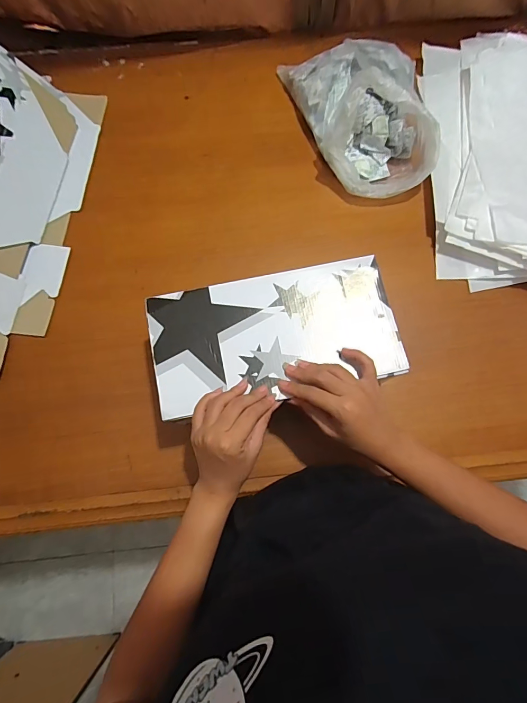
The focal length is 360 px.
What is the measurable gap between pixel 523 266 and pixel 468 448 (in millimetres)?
260

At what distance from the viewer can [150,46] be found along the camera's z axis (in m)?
0.634

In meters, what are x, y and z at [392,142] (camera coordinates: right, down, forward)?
(0.201, -0.326, 0.568)

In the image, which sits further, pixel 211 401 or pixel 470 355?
pixel 470 355

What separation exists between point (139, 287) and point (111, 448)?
9.04 inches

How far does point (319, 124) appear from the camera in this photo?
1.856 ft

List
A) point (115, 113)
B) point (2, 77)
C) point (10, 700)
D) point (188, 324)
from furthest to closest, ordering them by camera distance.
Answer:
1. point (10, 700)
2. point (115, 113)
3. point (2, 77)
4. point (188, 324)

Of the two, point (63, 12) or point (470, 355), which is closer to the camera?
point (470, 355)

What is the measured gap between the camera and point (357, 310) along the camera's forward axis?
42.4cm

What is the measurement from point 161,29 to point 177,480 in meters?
0.720

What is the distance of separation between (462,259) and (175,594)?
54.5 centimetres

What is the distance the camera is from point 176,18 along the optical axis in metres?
0.580

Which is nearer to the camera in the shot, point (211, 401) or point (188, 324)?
point (211, 401)

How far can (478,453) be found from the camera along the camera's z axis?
0.488m

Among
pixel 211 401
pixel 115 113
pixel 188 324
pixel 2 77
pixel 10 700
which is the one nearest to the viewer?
pixel 211 401

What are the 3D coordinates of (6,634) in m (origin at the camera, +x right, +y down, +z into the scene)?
(-0.751, 0.827, 1.062)

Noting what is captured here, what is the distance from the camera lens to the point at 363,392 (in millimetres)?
371

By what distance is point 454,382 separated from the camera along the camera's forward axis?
0.509 metres

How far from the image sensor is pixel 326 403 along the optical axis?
0.368 m

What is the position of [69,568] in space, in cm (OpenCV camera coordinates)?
(-58.8, 65.8, 110.5)

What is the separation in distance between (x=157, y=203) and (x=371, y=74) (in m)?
0.345

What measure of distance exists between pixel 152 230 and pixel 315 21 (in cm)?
46.2

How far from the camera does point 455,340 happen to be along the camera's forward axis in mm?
523
